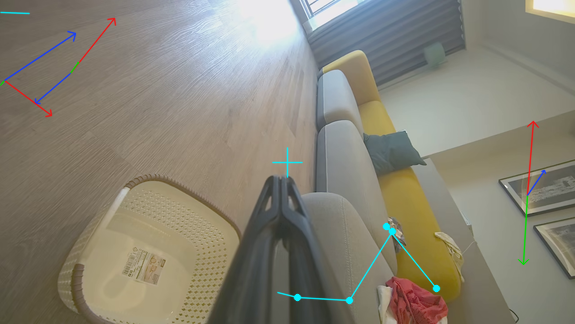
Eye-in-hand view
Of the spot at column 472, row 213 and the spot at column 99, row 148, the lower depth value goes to the spot at column 99, row 148.
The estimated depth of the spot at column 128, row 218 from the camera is 0.44 metres.
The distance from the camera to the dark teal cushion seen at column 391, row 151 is 1.89 metres.
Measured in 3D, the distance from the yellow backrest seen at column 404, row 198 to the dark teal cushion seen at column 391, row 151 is 0.43 metres.
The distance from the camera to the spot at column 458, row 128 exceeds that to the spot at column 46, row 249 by 1.88 metres.
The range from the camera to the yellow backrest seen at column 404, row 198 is 1.65 metres.
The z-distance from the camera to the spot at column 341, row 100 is 2.02 metres.
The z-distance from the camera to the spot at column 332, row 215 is 0.68 metres.
